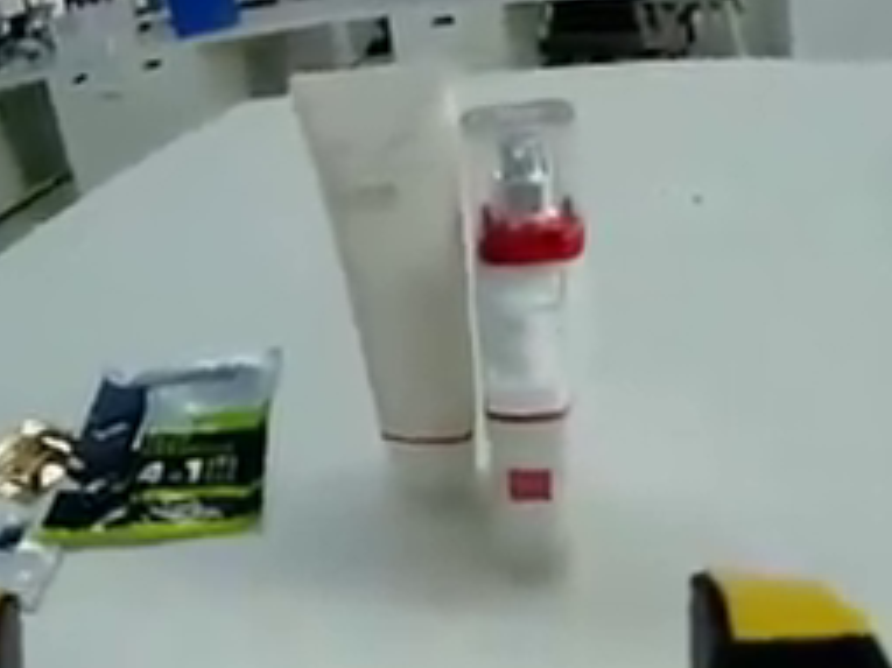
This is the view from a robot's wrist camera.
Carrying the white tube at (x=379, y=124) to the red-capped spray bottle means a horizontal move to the right in the frame.
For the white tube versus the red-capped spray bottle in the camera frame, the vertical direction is up.
